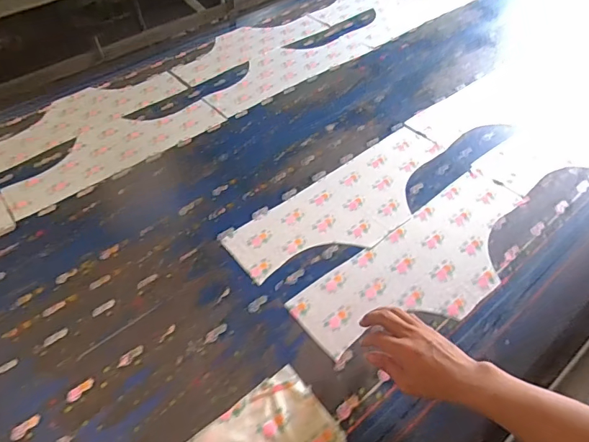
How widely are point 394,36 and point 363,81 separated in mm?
245

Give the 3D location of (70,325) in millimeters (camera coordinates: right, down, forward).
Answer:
(-347, 161, 656)

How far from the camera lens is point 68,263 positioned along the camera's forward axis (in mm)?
738

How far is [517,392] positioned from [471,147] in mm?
551

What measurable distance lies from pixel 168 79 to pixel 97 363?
30.65 inches

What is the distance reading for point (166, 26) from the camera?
1.303 metres

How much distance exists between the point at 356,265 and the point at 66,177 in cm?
62.7

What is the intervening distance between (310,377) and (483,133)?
635 mm

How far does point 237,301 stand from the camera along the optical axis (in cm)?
66.8

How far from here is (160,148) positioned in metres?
0.934

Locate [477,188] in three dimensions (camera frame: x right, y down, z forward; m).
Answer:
(0.344, -0.060, 0.798)

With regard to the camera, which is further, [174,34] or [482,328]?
[174,34]

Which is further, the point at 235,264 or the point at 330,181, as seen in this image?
the point at 330,181

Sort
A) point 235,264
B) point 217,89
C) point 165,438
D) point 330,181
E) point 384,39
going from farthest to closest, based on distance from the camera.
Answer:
1. point 384,39
2. point 217,89
3. point 330,181
4. point 235,264
5. point 165,438

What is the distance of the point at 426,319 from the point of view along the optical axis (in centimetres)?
64.0

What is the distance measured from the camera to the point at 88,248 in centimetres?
75.7

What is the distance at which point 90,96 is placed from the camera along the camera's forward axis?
1.089 m

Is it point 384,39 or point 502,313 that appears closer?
point 502,313

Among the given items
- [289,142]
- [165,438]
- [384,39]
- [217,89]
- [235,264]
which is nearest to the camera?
[165,438]

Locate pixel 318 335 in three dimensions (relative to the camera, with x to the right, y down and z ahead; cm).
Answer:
(3.6, 16.8, 62.5)

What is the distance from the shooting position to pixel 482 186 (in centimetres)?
80.0

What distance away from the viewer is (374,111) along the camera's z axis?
977mm

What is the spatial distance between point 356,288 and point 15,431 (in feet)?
1.667
